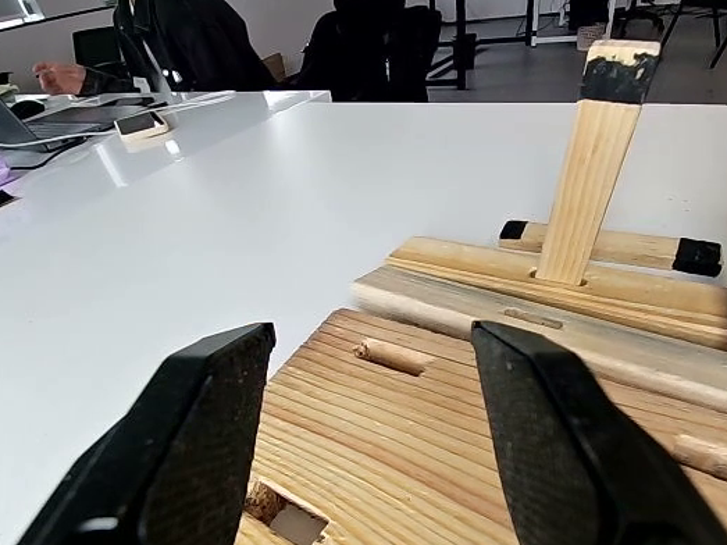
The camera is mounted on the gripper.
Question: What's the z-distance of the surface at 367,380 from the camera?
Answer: 20.2 centimeters

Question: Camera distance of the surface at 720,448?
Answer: 15.5 centimeters

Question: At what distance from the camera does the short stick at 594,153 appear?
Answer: 21.2 centimeters

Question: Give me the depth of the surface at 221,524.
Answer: 6.5 centimeters

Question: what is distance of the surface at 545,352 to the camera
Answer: 7.2 centimeters

